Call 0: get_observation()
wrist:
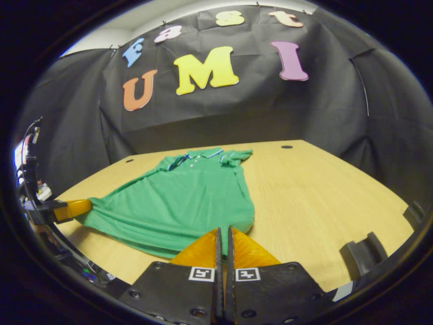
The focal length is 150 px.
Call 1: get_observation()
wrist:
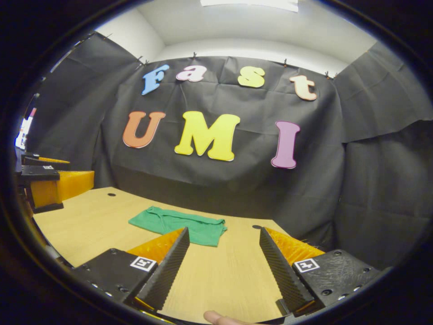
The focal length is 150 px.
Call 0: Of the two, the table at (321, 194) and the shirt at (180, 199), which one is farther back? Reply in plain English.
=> Of the table at (321, 194) and the shirt at (180, 199), the one sitting further away is the shirt.
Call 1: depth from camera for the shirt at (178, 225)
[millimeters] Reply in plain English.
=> The picture puts the shirt at (178, 225) at a depth of 544 mm.
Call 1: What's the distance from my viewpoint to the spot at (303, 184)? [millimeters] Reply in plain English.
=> The depth at the spot at (303, 184) is 729 mm.
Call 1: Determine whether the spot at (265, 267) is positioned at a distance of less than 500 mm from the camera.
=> yes
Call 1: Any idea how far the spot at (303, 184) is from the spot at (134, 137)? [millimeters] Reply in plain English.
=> The Euclidean distance from the spot at (303, 184) to the spot at (134, 137) measures 1131 mm.
